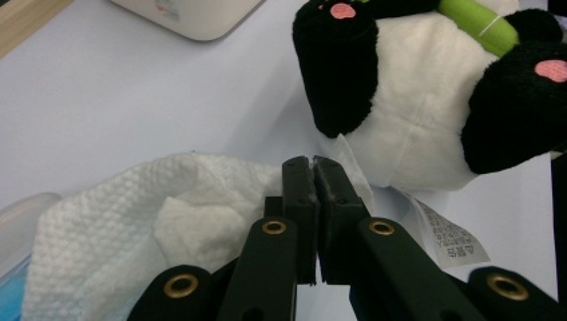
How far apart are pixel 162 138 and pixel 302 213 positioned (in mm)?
200

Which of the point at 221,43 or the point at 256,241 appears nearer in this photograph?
the point at 256,241

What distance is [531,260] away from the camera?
217 mm

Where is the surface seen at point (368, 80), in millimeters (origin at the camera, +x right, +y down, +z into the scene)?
(49, -46, 167)

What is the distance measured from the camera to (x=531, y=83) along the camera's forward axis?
13.4 cm

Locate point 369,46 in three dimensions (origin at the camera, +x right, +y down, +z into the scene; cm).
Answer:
(4.7, -6.2, 15.7)

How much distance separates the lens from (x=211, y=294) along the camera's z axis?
2.23 inches

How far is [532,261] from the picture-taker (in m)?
0.217

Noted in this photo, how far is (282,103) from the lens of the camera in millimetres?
270

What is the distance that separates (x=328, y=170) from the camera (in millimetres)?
100

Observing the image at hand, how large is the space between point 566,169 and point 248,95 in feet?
1.263

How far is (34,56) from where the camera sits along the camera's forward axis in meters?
0.277

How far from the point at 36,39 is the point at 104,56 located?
0.073 meters

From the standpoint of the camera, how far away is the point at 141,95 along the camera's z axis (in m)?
0.264

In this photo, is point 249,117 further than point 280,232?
Yes

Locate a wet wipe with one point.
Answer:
(134,214)

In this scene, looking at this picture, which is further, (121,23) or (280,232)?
(121,23)

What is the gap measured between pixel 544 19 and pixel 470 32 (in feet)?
0.132
